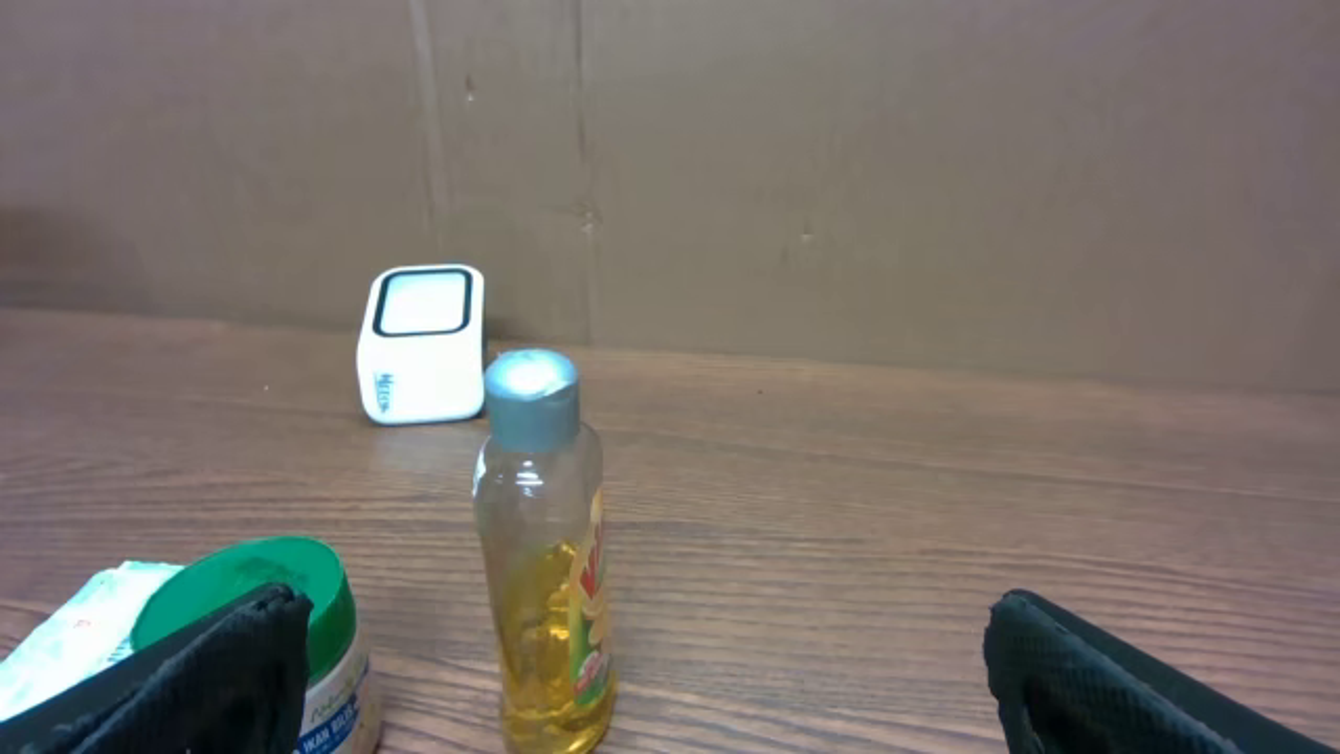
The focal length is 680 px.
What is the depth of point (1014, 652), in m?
0.088
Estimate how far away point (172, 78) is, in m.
0.623
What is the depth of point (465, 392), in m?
0.510
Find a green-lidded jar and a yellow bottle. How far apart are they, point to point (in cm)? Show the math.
Green-lidded jar: at (296, 562), depth ~ 25.3 cm
Yellow bottle: at (537, 470), depth ~ 22.5 cm
Difference in the image plane ~ 10.3 cm
Depth difference = 25.3 - 22.5 = 2.8 cm
Distance = sqrt(difference in the image plane**2 + depth difference**2) = sqrt(10.3**2 + 2.8**2) = 10.7 cm
